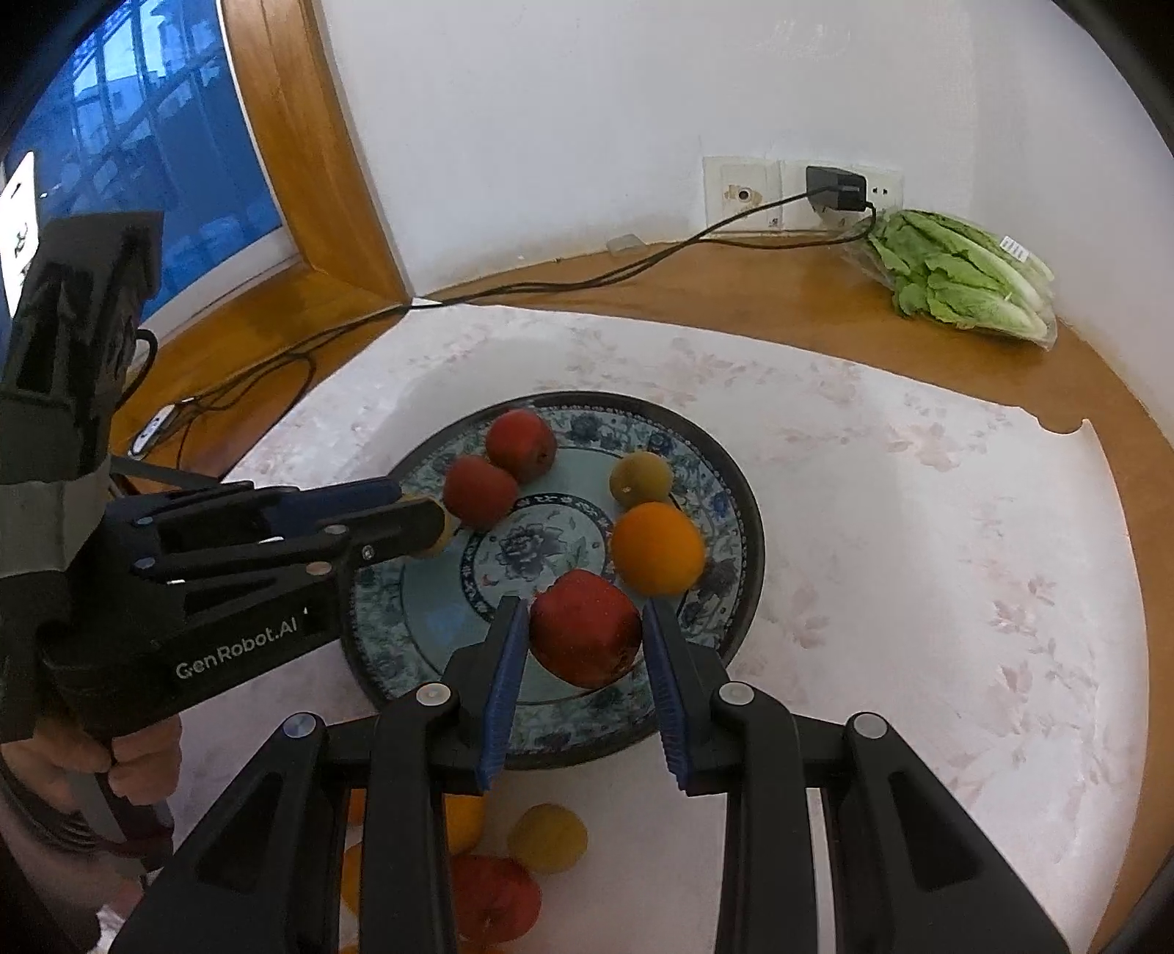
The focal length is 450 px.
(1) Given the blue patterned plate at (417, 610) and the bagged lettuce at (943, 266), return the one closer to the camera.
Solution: blue patterned plate
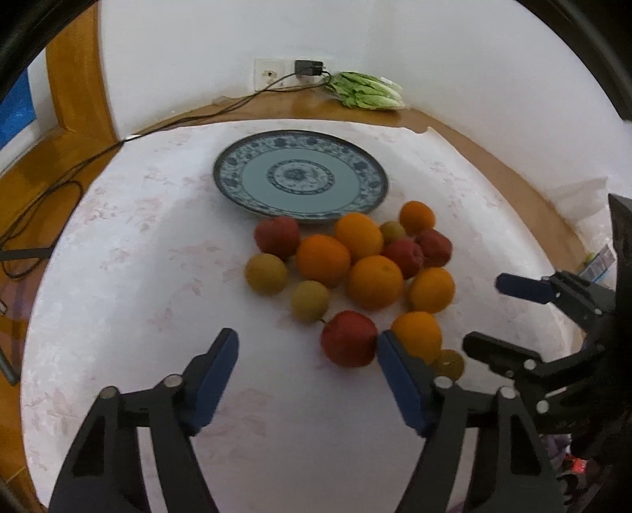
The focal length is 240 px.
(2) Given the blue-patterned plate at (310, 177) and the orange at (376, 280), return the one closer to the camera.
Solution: orange
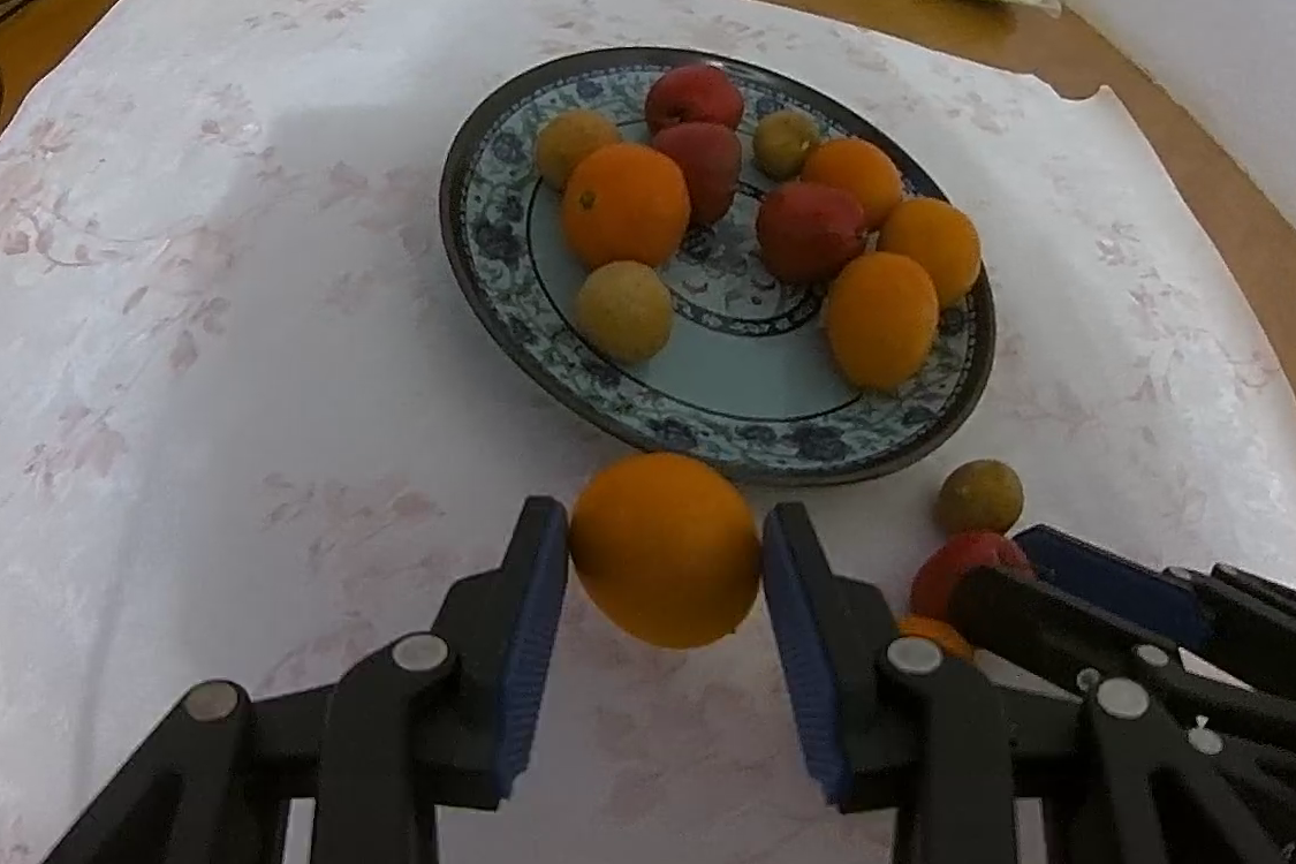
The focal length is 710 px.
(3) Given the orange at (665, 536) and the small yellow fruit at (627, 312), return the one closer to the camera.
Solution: orange
